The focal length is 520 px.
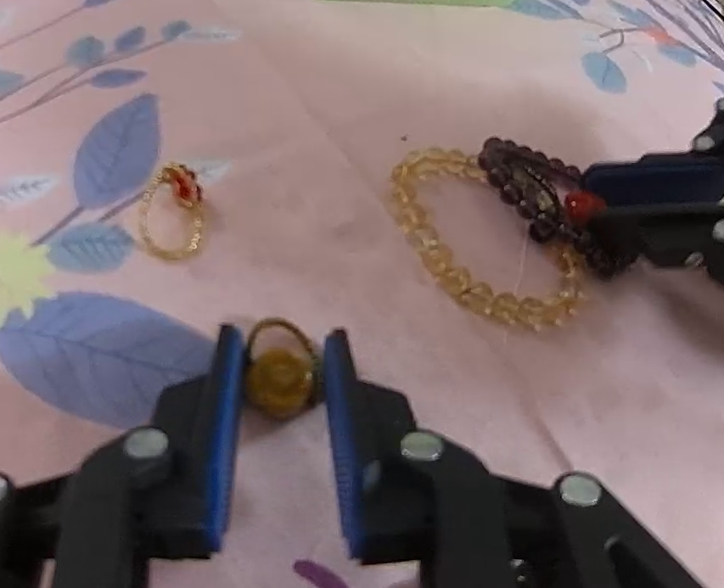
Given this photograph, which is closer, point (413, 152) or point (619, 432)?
point (619, 432)

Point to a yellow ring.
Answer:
[283,382]

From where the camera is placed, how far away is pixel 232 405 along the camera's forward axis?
0.093 meters

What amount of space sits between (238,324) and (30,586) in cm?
8.3

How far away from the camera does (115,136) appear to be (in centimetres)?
15.5

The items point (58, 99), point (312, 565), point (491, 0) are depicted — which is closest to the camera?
point (312, 565)

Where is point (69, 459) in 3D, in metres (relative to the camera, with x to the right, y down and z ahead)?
(-0.066, 0.041, 0.104)

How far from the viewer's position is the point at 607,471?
0.424 feet

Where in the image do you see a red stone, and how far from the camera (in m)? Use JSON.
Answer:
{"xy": [184, 186], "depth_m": 0.143}

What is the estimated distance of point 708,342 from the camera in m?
0.159

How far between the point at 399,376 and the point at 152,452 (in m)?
0.071

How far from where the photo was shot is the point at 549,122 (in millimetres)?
200

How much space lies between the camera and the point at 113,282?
0.129 meters

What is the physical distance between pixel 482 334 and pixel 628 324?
0.055 meters

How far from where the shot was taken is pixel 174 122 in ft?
0.532

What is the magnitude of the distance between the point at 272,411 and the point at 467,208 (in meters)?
0.091

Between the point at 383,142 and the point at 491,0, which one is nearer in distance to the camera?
the point at 383,142

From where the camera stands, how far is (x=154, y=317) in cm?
12.7

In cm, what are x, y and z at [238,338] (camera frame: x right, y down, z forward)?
(-2.8, 1.0, 11.5)
